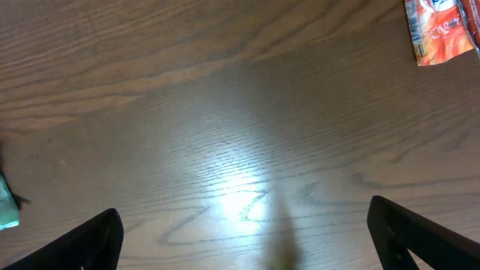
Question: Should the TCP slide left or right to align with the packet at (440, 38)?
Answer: right

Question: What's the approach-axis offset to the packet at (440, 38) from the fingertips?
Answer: approximately 196 mm

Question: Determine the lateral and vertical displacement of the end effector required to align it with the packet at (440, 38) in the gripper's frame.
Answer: right by 207 mm; up by 57 mm

